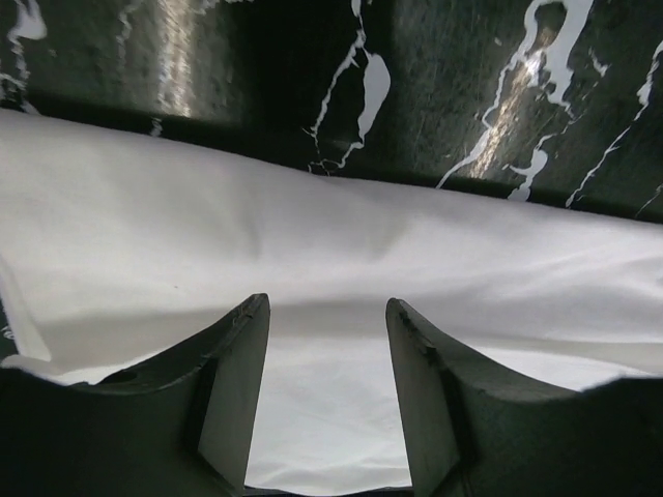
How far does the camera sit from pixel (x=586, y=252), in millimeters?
177 millimetres.
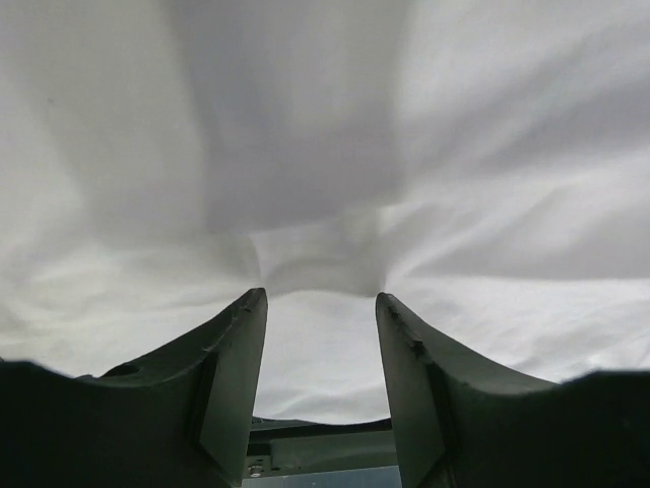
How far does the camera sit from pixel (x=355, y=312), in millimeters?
190 millimetres.
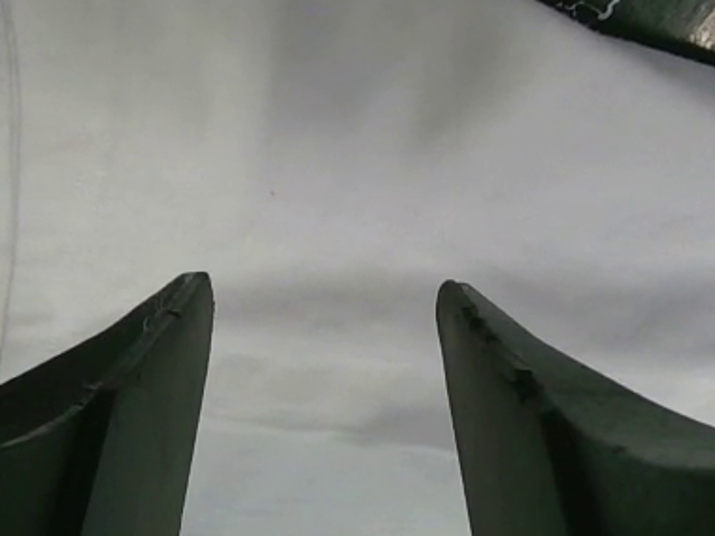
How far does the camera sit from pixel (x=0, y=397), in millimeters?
85 millimetres.
